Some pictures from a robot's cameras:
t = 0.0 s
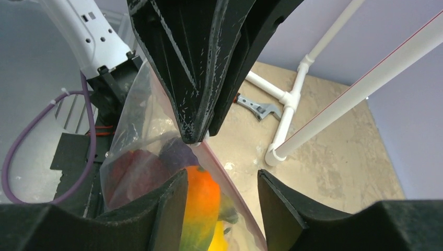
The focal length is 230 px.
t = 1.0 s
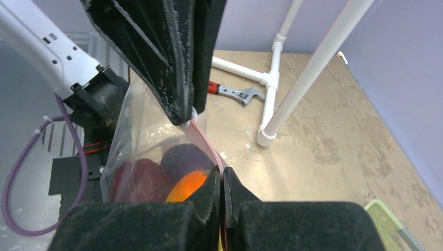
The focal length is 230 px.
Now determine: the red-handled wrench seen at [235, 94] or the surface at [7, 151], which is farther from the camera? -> The red-handled wrench seen at [235, 94]
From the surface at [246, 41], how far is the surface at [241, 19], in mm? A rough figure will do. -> 84 mm
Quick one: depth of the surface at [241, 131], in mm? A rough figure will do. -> 533 mm
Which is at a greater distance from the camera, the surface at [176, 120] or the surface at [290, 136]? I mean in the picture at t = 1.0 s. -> The surface at [290, 136]
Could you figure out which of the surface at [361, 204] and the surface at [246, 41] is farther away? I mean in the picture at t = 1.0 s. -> The surface at [246, 41]
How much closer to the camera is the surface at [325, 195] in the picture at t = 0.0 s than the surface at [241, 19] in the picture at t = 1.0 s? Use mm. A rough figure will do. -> 103 mm
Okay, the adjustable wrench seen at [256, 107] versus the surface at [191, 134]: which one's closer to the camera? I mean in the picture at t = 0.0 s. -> The surface at [191, 134]
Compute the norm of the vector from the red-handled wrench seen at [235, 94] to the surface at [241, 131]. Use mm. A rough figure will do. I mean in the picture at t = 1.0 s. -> 105 mm
